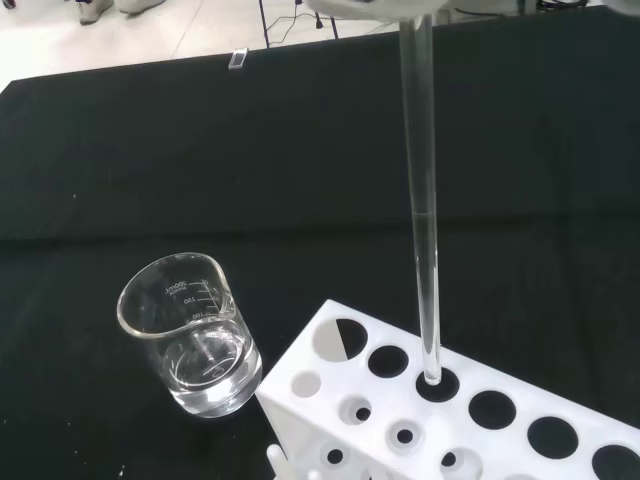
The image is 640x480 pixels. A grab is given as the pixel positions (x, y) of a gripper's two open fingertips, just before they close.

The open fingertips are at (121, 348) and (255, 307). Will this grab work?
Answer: Yes

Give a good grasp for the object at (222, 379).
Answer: [[120, 358], [247, 287]]

